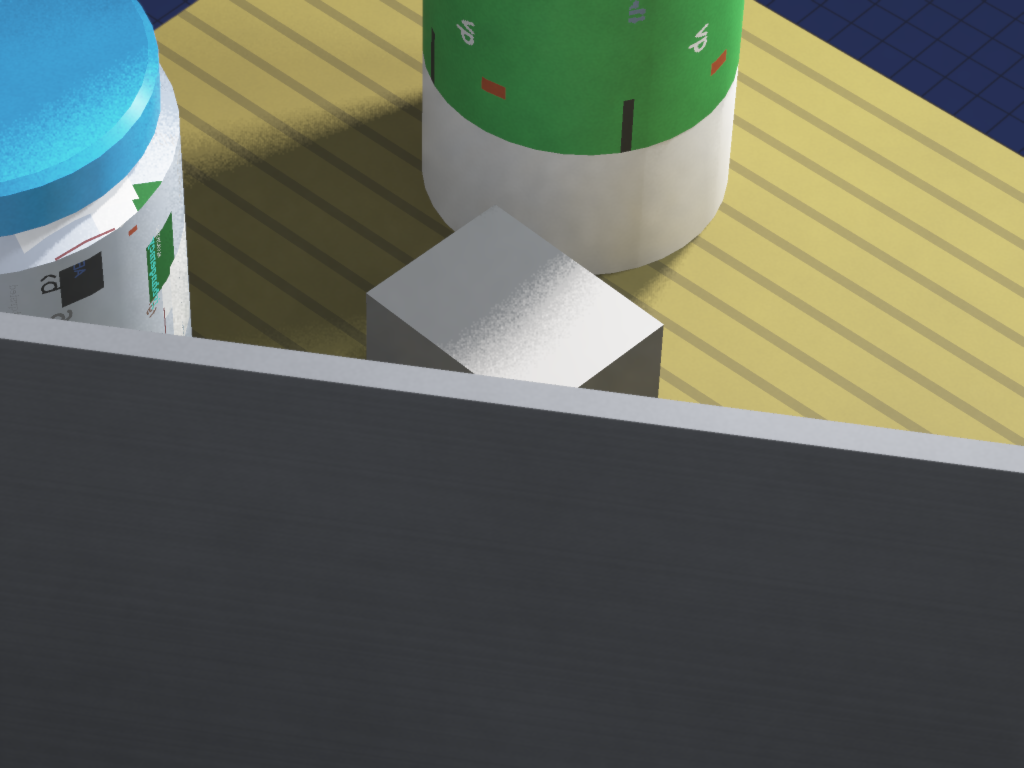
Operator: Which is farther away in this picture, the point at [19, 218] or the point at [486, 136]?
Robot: point at [486, 136]
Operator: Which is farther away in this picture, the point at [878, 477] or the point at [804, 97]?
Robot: point at [804, 97]
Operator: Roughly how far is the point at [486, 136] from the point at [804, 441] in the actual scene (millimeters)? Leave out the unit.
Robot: 320
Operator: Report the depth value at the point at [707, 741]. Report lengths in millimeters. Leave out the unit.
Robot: 620
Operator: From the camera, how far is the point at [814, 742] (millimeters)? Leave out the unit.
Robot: 616
